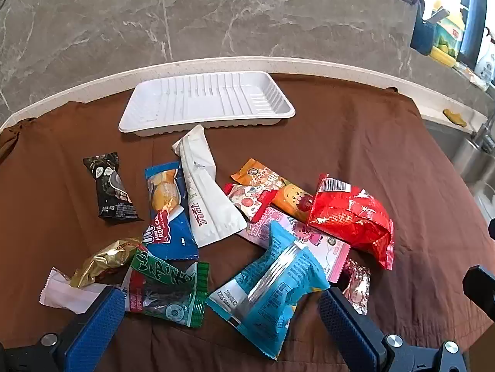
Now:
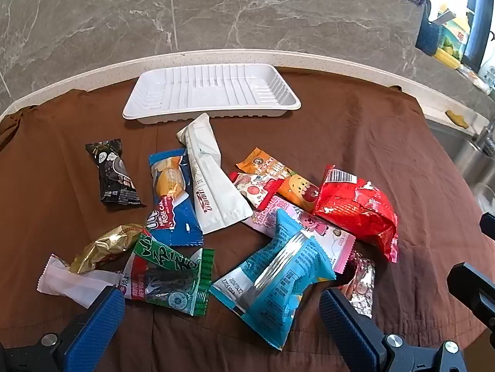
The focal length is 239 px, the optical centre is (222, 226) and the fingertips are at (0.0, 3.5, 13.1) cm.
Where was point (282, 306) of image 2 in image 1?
[276, 317]
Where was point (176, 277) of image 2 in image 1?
[173, 290]
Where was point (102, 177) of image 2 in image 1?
[100, 192]
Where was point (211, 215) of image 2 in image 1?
[206, 228]
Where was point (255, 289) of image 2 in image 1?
[249, 301]
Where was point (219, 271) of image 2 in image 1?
[215, 284]
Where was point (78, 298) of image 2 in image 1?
[79, 311]
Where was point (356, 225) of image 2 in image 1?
[351, 234]
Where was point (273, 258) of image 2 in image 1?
[266, 271]
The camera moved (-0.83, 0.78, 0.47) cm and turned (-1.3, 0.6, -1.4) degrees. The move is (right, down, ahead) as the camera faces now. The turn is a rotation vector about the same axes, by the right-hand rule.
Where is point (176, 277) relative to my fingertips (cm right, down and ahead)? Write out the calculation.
In image 1: (173, 290)
Lens distortion: small
Corrected for the turn = (173, 290) rotated by (1.3, -0.6, 1.4) degrees = (169, 283)
Parallax in x = 169 − 176 = -7 px, too small to triangulate
Estimated depth ≈ 21.6 cm
Right of the camera ≈ -4.3 cm
Down from the camera ≈ 4.7 cm
Offset = (right, down, depth) − fingertips = (-4.3, 4.7, 21.6) − (0.0, 3.5, 13.1) = (-4.3, 1.2, 8.5) cm
Is that point where the fingertips would close? no
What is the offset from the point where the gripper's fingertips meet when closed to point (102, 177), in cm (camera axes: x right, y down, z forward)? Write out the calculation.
In image 1: (100, 192)
Lens distortion: too large to triangulate
Estimated depth ≈ 26.9 cm
Right of the camera ≈ -15.1 cm
Down from the camera ≈ -6.2 cm
Offset = (right, down, depth) − fingertips = (-15.1, -6.2, 26.9) − (0.0, 3.5, 13.1) = (-15.1, -9.7, 13.8) cm
Is that point where the fingertips would close? no
